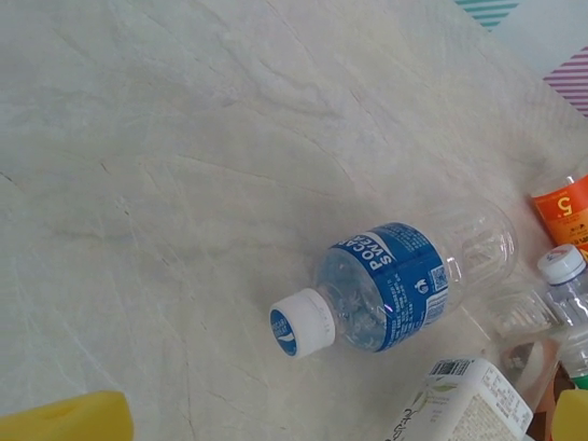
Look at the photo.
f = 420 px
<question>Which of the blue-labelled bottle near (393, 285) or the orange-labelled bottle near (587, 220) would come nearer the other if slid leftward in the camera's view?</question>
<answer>the orange-labelled bottle</answer>
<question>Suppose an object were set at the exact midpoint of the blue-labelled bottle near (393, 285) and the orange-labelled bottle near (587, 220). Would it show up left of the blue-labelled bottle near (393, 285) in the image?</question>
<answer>no</answer>
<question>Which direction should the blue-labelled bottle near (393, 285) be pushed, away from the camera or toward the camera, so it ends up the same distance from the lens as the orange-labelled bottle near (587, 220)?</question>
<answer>away from the camera</answer>
